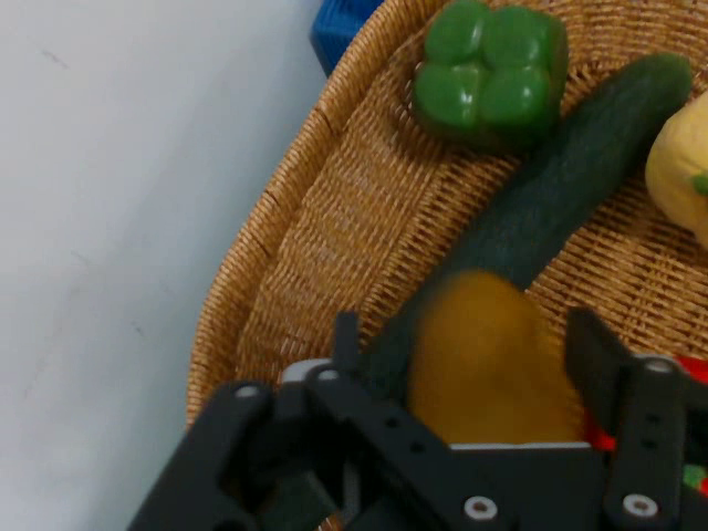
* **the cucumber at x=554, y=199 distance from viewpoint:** 30.7 cm
